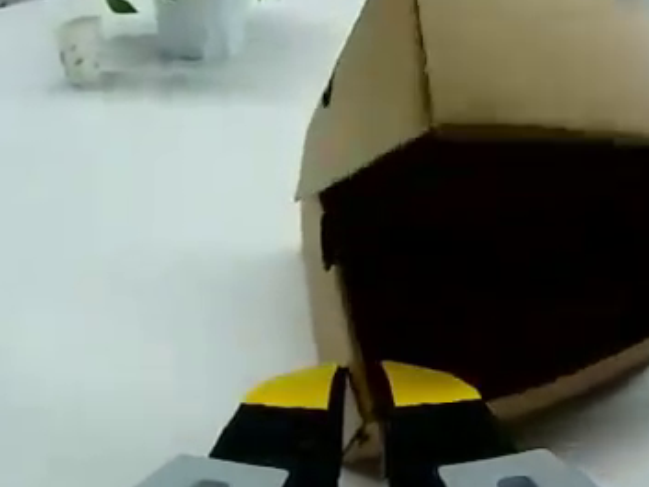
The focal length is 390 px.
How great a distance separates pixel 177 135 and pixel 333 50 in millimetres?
313

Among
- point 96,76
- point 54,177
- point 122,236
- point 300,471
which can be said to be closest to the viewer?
point 300,471

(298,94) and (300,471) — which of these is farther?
(298,94)

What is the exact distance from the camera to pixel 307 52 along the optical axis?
529 millimetres

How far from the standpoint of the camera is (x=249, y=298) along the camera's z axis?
240 millimetres

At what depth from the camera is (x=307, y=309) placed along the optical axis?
238 mm

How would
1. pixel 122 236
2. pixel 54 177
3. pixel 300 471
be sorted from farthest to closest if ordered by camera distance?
pixel 54 177 → pixel 122 236 → pixel 300 471

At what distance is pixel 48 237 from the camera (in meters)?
0.250

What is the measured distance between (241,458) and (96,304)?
0.660 feet

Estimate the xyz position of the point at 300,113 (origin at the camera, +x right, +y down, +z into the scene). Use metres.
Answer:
(-0.027, -0.139, 0.400)

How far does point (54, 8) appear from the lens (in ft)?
2.434

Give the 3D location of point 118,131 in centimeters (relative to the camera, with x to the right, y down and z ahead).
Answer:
(-21.6, -10.8, 35.0)

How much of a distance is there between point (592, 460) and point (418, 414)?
0.187m

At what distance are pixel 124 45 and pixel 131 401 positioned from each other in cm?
57.5

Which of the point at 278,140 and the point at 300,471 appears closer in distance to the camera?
the point at 300,471

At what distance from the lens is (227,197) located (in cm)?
30.0

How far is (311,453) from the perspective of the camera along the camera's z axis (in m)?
0.072

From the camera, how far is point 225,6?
0.432 meters

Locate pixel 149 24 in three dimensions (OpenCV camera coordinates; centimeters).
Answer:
(-34.3, -39.5, 59.5)

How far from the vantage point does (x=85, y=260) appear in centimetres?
24.2

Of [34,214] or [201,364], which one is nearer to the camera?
[201,364]

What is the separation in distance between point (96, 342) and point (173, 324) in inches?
2.09

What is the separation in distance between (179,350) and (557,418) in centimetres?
22.8
